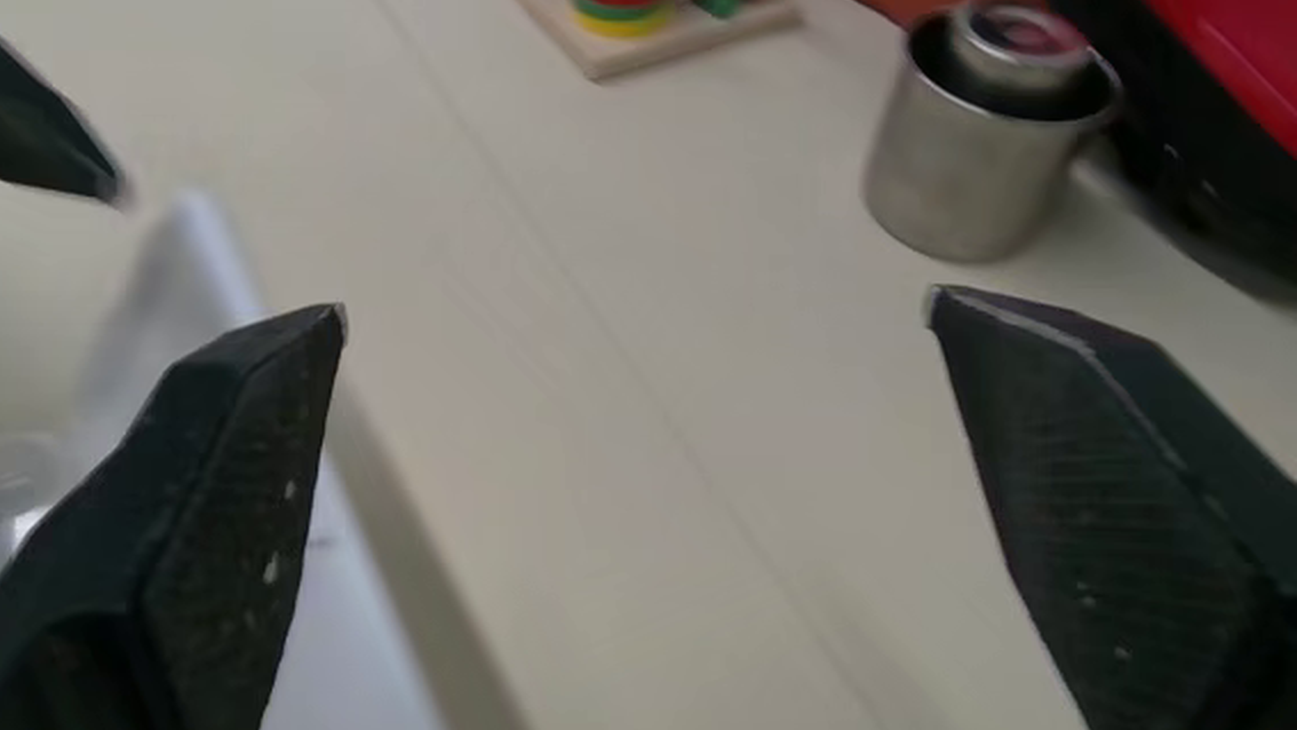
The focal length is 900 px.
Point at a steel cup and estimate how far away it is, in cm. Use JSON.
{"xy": [977, 133], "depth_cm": 31.9}
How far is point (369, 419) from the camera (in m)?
0.285
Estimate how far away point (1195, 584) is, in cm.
6.1
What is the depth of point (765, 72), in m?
0.447
